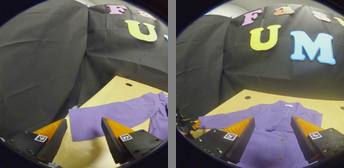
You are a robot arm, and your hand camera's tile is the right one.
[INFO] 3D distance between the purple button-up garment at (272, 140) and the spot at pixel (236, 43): 0.955 m
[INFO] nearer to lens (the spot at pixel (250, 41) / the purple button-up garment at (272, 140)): the purple button-up garment at (272, 140)
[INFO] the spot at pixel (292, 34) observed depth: 0.431 m
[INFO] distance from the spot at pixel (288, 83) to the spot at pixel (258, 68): 0.306 m
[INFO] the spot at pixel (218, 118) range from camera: 0.353 m
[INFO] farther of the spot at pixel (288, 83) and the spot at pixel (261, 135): the spot at pixel (288, 83)
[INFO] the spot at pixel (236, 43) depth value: 0.700 m
